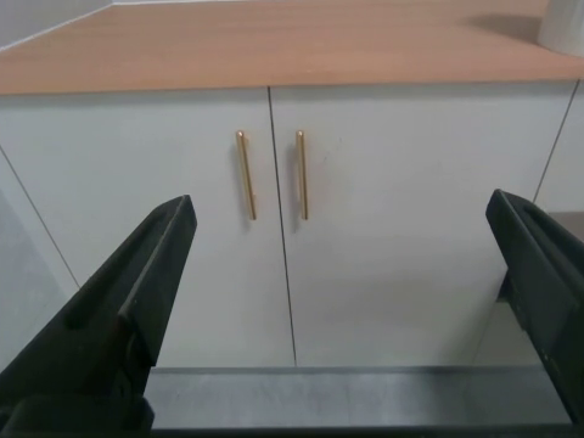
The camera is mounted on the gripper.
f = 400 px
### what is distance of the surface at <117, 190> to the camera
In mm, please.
615 mm

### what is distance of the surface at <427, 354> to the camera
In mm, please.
849 mm

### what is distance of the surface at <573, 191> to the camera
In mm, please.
584 mm

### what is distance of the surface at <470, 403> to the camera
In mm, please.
885 mm

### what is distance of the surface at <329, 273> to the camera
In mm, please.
707 mm

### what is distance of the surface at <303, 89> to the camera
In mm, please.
506 mm

